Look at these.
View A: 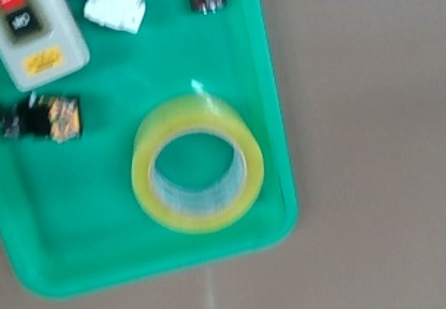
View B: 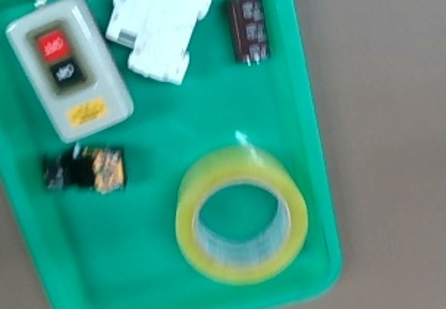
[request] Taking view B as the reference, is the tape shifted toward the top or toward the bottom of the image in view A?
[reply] toward the top
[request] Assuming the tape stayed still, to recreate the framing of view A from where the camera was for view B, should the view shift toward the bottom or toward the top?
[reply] toward the bottom
